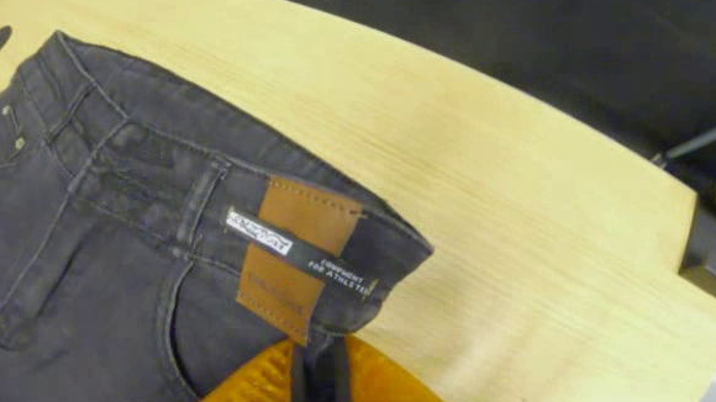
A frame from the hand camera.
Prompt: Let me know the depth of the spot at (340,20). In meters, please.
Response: Around 0.231 m.

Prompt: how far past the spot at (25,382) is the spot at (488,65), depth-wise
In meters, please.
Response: The spot at (488,65) is 0.706 m farther back.

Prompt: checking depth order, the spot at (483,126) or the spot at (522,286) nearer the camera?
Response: The spot at (522,286).

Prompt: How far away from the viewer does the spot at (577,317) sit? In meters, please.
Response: Estimated at 0.169 m.

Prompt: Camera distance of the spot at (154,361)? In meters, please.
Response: Close to 0.138 m.

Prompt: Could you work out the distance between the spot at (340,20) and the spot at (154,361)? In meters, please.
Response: Just about 0.242 m.

